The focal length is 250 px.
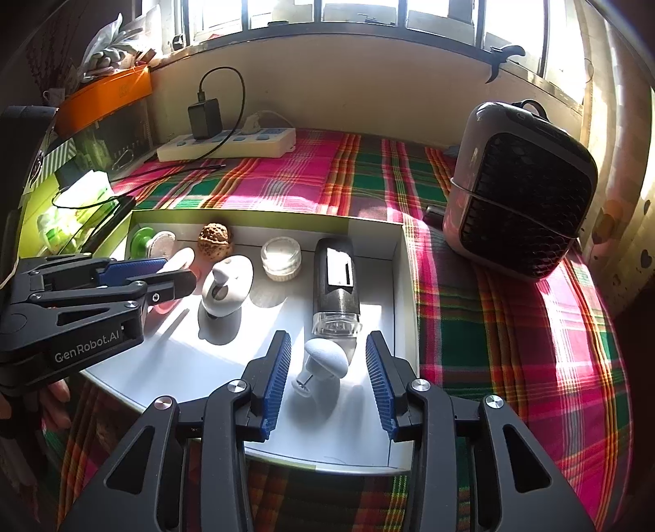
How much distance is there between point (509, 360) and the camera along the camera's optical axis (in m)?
0.130

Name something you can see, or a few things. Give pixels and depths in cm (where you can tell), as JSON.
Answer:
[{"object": "shallow white box", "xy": [403, 287], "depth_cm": 14.2}, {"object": "small clear jar", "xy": [281, 258]}, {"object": "grey mushroom-shaped knob", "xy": [326, 358], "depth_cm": 11.2}, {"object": "grey heater", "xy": [520, 192], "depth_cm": 12.6}]

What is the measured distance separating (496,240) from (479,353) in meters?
0.085

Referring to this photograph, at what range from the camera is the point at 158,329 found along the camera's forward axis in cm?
14.2

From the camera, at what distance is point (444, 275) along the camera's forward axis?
0.590 feet

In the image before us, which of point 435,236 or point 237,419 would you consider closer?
point 237,419

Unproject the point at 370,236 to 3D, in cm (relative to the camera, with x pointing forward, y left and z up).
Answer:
(17.2, -3.1, 2.6)

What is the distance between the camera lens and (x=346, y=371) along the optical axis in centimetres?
11.5

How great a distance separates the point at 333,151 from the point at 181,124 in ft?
1.221

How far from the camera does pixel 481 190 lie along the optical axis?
142 mm

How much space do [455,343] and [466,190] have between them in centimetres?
10.5

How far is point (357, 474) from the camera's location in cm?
6.9

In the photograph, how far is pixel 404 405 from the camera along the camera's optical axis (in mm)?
71

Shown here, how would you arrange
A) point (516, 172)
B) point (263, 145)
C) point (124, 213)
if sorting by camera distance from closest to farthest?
point (516, 172)
point (124, 213)
point (263, 145)

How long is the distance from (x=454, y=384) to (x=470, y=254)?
0.343 ft

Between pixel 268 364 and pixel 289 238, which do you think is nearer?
pixel 268 364

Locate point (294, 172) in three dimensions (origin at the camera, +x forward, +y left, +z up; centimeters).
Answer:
(29.0, 3.8, 12.5)

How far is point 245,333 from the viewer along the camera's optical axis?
14.5cm
